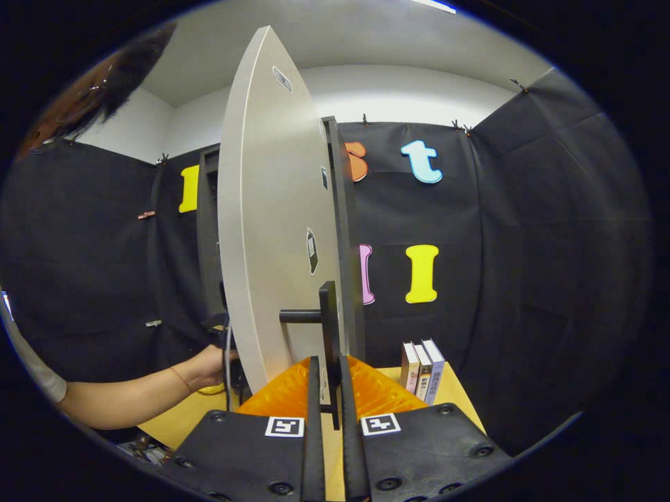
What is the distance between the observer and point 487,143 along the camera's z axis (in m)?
0.756

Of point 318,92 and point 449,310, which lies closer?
point 449,310

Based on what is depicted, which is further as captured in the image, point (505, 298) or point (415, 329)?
point (415, 329)

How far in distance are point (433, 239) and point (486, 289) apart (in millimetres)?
378

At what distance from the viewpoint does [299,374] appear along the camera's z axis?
113mm

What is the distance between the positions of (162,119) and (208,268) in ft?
4.550

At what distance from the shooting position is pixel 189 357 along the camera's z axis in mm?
946

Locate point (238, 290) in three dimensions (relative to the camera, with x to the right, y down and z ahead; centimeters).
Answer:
(-5.2, 2.4, 11.1)

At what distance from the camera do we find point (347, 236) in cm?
39.7

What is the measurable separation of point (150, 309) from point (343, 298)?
45.78 inches

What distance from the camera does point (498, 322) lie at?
2.387 feet

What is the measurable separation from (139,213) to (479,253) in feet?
5.857

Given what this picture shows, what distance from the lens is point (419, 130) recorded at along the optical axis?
3.051 ft

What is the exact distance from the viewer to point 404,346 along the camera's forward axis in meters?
0.607

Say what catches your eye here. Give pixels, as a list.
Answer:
- door handle (329,327)

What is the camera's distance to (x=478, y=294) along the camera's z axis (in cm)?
89.8

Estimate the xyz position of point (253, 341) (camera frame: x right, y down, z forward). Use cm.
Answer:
(-4.6, 5.9, 11.1)

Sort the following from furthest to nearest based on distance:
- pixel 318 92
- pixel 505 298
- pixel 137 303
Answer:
pixel 318 92
pixel 137 303
pixel 505 298
